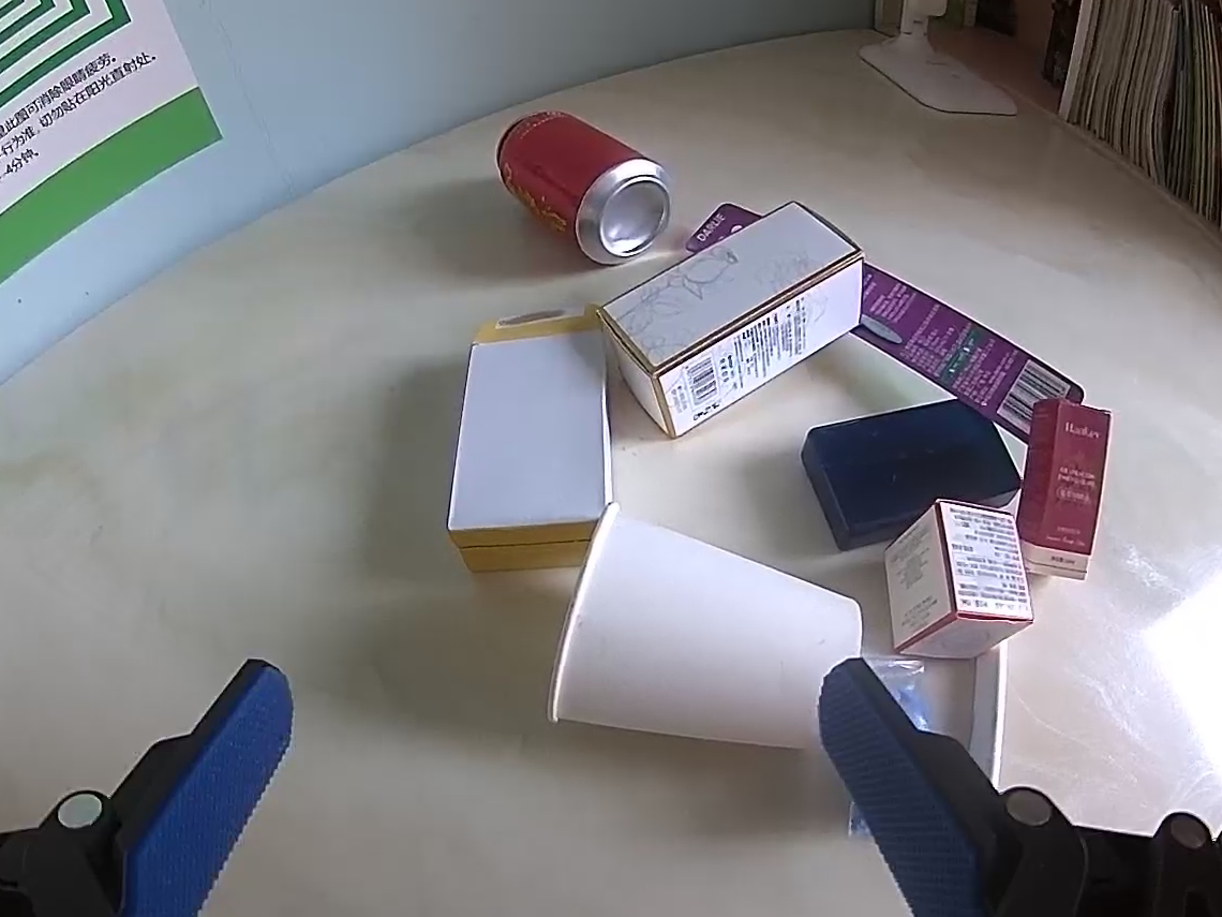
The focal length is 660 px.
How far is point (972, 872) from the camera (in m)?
0.057
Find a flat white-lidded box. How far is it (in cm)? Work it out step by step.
Pixel: (533, 448)
Edges: (456, 443), (609, 438)
Size in pixels = sqrt((609 - 456)^2 + (443 - 438)^2) = 153 px
Actual size ≈ 6.1 cm
Distance from the camera = focal length * actual size / size in pixels = 660 * 6.1 / 153 = 26.3 cm
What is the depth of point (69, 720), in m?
0.252
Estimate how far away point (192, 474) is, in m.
0.322
